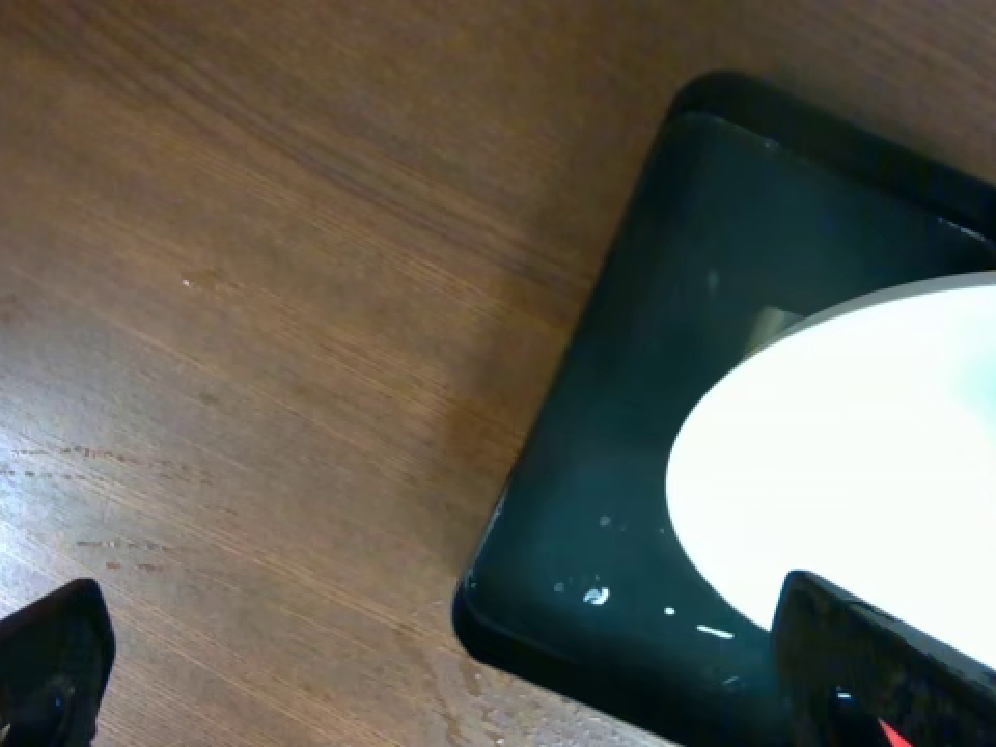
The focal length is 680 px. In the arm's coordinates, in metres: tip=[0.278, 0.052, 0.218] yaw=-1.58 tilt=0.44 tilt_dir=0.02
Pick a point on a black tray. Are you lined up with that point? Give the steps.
Black tray: pixel (789, 216)
Going straight down, the gripper lands at: (452, 438)
Gap right in the picture ≈ 0.157 m
Gap up in the picture ≈ 0.106 m
Picture right, in the arm's axes = (cos(yaw), sin(yaw)) = (cos(-1.58), sin(-1.58)) = (-0.009, -1.000)
Picture up, in the arm's axes = (-sin(yaw), cos(yaw)) = (1.000, -0.009)
Move = gap right · picture right + gap up · picture up = 0.157 · (-0.009, -1.000) + 0.106 · (1.000, -0.009) = (0.105, -0.158) m
Goal = tip + move = (0.278, 0.052) + (0.105, -0.158) = (0.383, -0.106) m
Distance to move = √(0.105² + (-0.158)²) = 0.190 m
Lined up (within 0.02 m)? 0.190 ≥ 0.02, so no
